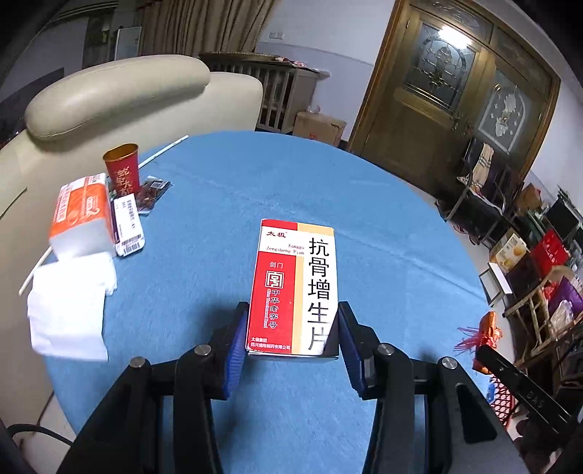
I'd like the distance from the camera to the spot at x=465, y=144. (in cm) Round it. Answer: 174
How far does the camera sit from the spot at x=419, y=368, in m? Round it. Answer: 0.06
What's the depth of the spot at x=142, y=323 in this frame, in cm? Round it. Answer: 19
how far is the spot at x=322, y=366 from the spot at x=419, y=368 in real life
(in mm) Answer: 164
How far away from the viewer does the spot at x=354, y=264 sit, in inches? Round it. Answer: 13
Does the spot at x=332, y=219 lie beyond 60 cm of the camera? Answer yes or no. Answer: no
